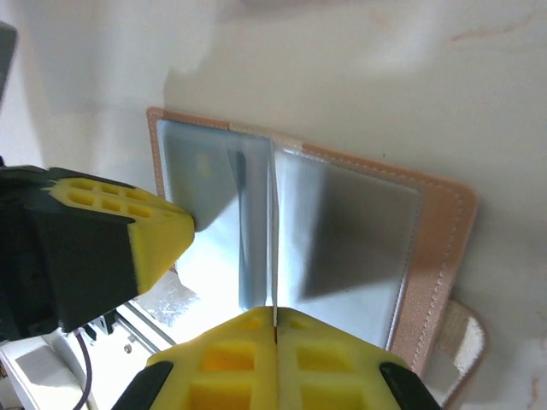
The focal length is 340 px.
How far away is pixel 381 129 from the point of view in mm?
108

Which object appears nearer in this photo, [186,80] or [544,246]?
[544,246]

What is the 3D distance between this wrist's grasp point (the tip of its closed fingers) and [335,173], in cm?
5.7

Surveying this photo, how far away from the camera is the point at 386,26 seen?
97 millimetres

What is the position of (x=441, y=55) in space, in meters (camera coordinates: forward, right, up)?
(0.091, 0.046, 0.041)

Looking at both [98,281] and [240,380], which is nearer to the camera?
[240,380]

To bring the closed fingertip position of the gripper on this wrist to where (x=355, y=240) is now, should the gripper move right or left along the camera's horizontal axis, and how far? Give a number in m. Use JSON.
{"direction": "right", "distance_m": 0.029}

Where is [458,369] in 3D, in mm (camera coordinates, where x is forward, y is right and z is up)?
(118, 66, -58)

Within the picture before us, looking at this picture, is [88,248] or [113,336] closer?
[88,248]

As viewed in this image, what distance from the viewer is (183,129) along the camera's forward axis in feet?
0.519

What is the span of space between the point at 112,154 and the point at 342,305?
0.186 meters

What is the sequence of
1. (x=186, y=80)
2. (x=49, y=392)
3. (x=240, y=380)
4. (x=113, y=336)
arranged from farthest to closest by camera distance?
1. (x=49, y=392)
2. (x=113, y=336)
3. (x=186, y=80)
4. (x=240, y=380)

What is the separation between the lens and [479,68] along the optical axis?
0.087 meters

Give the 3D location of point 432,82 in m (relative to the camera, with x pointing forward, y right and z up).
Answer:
(0.094, 0.046, 0.035)

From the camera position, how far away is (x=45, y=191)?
0.453 ft

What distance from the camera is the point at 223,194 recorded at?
0.153 metres

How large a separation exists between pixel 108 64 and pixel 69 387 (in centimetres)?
58.4

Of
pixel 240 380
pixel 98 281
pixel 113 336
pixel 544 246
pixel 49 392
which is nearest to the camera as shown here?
pixel 240 380

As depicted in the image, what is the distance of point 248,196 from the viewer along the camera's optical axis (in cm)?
14.2

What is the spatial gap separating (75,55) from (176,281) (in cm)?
16.6

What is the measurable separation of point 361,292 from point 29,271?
0.131 m

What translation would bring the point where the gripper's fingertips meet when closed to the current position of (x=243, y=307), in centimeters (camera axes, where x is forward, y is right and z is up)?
(7.2, -1.6, -1.7)

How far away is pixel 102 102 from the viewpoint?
0.220 m

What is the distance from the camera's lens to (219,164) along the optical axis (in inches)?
5.81

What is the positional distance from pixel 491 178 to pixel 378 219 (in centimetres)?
3.6

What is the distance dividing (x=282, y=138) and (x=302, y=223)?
0.035m

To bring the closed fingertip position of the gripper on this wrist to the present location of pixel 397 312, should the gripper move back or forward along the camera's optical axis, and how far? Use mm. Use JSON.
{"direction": "forward", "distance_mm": 29}
